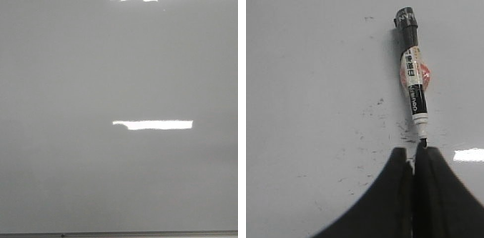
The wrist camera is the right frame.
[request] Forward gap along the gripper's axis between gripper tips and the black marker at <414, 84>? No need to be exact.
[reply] 21 cm
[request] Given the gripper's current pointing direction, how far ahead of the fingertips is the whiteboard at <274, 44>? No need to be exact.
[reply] 27 cm
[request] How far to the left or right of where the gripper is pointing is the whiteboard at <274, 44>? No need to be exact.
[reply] left: 14 cm
